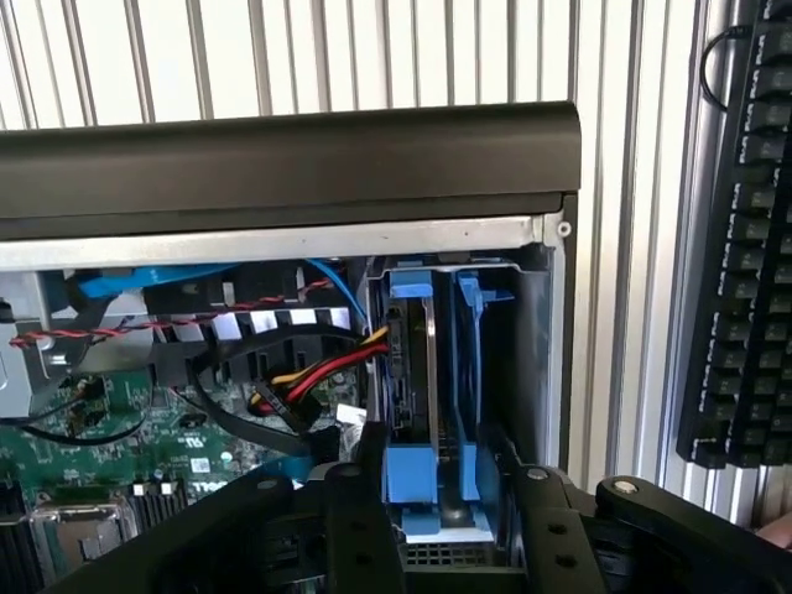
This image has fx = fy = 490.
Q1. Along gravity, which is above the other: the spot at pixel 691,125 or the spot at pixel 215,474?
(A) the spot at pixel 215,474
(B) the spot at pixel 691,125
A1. A

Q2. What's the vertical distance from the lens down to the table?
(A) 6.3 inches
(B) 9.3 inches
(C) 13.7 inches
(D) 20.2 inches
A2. C

